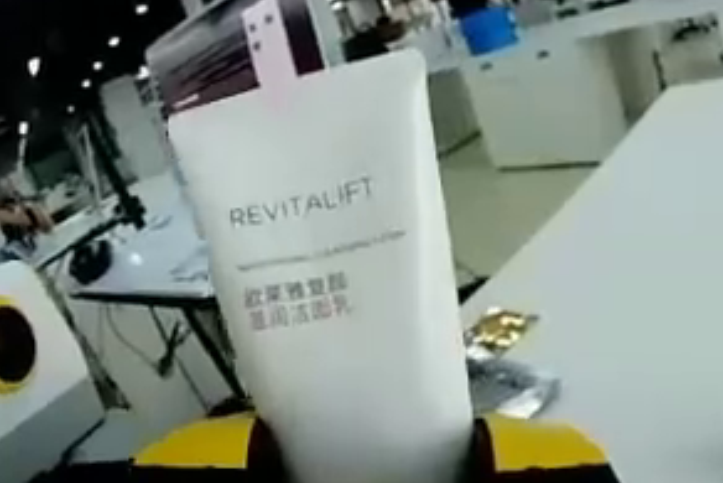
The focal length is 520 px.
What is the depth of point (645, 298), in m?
0.432
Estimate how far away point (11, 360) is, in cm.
11.8
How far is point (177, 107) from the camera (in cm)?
73.2
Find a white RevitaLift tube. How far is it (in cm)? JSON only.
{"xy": [308, 169], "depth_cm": 9.8}
